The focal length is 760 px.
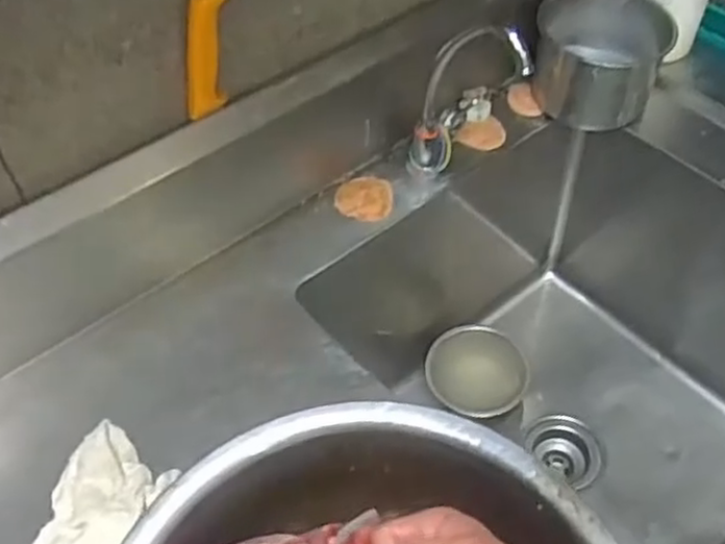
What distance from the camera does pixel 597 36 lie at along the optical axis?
1.03 metres

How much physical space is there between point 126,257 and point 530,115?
56.8cm

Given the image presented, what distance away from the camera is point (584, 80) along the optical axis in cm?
98.8

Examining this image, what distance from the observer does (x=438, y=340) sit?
115.1 cm

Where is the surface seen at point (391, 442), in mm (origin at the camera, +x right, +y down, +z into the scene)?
(24, 137, 606)

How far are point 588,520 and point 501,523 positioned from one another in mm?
75

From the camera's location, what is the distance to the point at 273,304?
86.3 cm

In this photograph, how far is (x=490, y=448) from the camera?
583mm

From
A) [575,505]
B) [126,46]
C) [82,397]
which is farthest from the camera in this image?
[82,397]

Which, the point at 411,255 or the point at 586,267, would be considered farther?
the point at 586,267

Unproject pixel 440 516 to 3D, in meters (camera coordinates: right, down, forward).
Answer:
(0.049, 0.155, 0.473)

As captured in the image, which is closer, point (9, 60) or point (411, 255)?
point (9, 60)

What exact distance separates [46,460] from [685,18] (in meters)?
0.95

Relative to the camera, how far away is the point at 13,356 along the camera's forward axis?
33.13 inches

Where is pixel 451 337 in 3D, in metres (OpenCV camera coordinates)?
(0.137, 0.100, 1.155)

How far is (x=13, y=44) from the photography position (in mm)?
647

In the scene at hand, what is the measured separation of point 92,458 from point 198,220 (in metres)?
0.29

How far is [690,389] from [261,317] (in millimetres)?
711

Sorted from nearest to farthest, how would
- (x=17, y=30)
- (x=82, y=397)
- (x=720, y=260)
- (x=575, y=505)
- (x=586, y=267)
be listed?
(x=575, y=505) → (x=17, y=30) → (x=82, y=397) → (x=720, y=260) → (x=586, y=267)

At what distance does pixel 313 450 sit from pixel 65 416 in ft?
1.01

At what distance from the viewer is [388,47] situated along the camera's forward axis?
912 mm

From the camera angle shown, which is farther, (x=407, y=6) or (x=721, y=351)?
(x=721, y=351)

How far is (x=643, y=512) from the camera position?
103.8 centimetres
